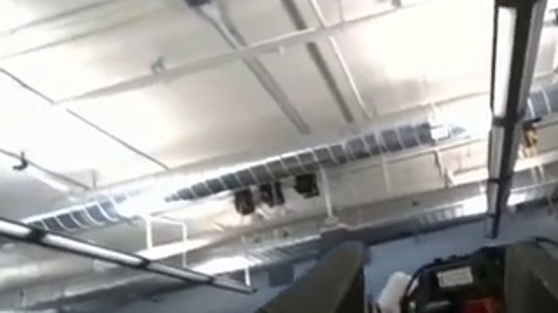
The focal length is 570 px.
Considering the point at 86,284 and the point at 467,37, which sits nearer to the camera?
the point at 467,37

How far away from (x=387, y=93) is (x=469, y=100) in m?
0.629

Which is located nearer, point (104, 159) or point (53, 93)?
point (53, 93)

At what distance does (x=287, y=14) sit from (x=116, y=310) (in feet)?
12.926

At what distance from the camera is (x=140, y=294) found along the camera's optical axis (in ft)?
19.263

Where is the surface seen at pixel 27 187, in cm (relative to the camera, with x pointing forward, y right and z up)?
(442.7, -173.5, -22.9)

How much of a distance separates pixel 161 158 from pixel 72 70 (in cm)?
109.0

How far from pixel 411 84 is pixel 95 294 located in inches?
150.73

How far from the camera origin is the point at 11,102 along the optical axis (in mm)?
3525

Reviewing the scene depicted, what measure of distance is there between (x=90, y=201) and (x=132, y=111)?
1.038 metres

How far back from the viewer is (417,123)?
3955mm

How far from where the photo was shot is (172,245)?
5.410m

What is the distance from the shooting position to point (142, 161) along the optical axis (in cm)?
432.5

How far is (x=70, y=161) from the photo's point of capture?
4.196m

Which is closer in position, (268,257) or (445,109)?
(445,109)

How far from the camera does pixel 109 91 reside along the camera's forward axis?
3502mm

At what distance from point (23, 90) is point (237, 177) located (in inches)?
59.63

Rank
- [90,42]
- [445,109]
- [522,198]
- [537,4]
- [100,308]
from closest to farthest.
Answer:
[537,4] → [90,42] → [445,109] → [522,198] → [100,308]

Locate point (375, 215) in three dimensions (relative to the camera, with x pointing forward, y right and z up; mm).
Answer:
(5149, 894, -546)

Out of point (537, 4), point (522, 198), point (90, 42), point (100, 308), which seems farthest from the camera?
point (100, 308)

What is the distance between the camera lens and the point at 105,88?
3491 mm

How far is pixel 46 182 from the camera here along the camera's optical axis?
4.374m

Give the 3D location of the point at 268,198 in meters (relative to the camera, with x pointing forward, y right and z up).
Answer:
(5.047, -0.066, -0.367)
